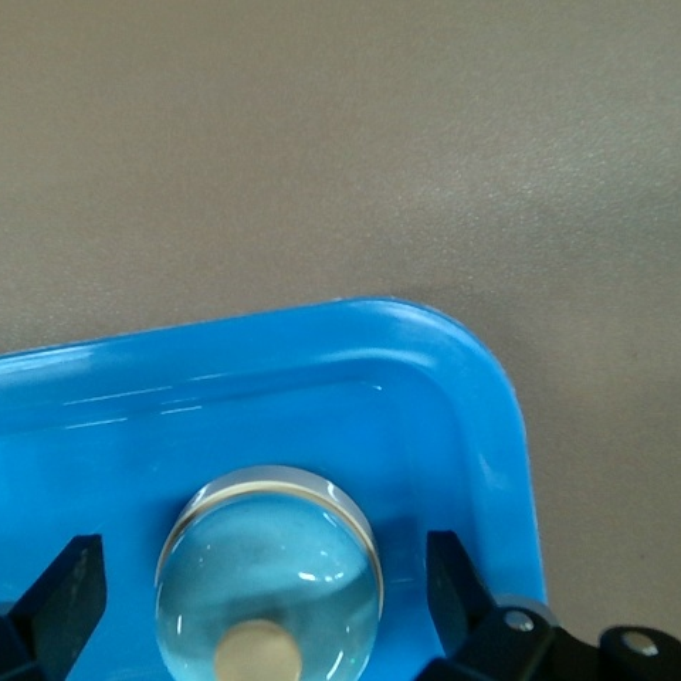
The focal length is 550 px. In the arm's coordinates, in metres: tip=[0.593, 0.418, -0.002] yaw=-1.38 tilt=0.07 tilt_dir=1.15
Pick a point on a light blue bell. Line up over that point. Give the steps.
Light blue bell: at (270, 576)
Where the gripper would land: (265, 542)
Offset right in the picture ≈ 0.005 m
Offset up in the picture ≈ 0.007 m, after correcting for the viewing angle (in raw pixels, the point is below the landing spot)
Picture right, in the arm's axes = (cos(yaw), sin(yaw)) = (cos(-1.38), sin(-1.38)) = (0.190, -0.982)
Picture up, in the arm's axes = (-sin(yaw), cos(yaw)) = (0.982, 0.190)
Move = offset right * picture right + offset up * picture up = 0.005 * (0.190, -0.982) + 0.007 * (0.982, 0.190) = (0.008, -0.004) m
New position = tip + move = (0.593, 0.418) + (0.008, -0.004) = (0.601, 0.414) m
Length of the move = sqrt(0.008^2 + (-0.004)^2) = 0.009 m
Lined up before moving (within 0.02 m)? 0.009 < 0.02, so yes
